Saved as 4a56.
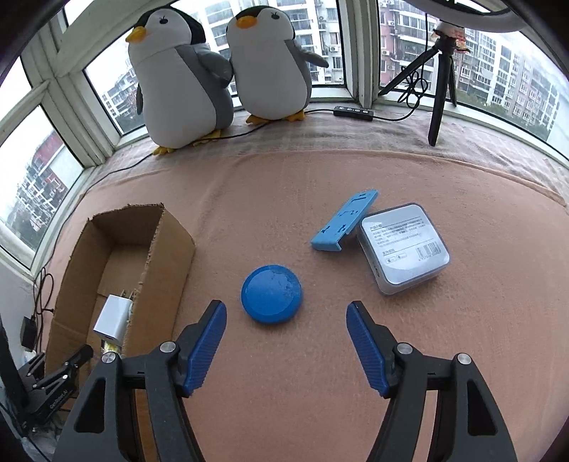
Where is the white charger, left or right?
Left.
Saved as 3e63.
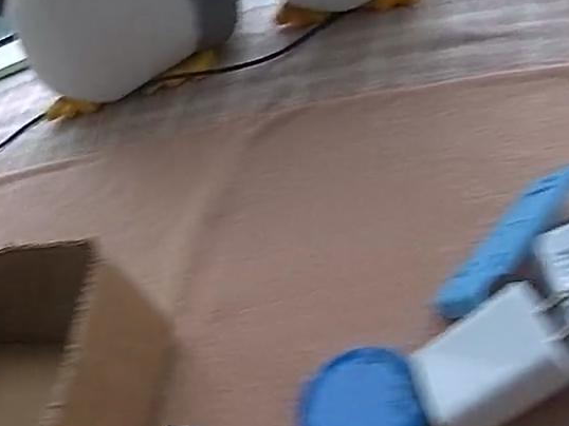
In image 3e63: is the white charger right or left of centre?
Right.
